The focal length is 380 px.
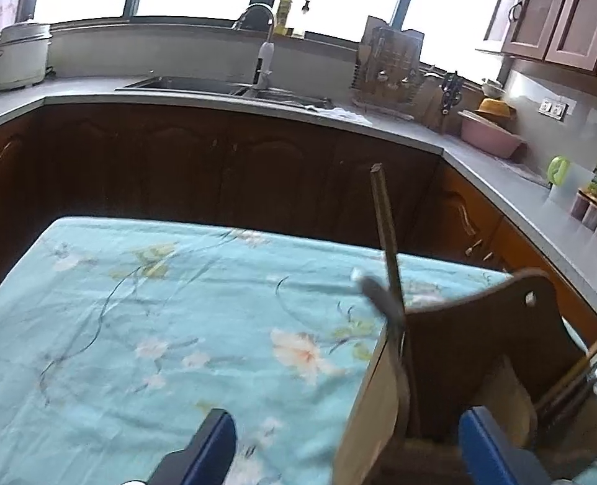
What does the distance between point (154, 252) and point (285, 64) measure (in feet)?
4.77

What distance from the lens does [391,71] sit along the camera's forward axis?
1453 mm

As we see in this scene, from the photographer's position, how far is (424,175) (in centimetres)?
129.1

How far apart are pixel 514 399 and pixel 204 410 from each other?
22.1 cm

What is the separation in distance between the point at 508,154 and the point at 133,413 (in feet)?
5.79

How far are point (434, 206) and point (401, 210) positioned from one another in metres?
0.14

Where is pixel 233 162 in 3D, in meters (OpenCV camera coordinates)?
(-0.222, -0.274, 1.258)

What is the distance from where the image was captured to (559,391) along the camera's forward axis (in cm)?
19.0

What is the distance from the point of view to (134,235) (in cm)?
46.2

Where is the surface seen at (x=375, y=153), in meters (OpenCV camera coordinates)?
(0.253, -0.307, 1.258)

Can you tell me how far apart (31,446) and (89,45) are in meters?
1.93

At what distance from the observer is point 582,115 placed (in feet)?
3.91

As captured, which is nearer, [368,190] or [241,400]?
[241,400]

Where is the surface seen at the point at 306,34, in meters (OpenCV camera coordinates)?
(0.008, -1.001, 1.632)

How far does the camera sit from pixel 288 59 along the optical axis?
63.70 inches

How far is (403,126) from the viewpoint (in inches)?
55.50

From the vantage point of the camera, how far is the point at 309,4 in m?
1.51

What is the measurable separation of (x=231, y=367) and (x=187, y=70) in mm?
1669

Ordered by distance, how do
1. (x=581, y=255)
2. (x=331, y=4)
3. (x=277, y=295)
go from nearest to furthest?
(x=277, y=295)
(x=581, y=255)
(x=331, y=4)

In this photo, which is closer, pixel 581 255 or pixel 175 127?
pixel 581 255

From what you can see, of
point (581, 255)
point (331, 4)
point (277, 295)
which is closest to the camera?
point (277, 295)

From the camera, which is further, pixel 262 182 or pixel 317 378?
pixel 262 182

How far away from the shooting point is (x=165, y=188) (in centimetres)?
128.8
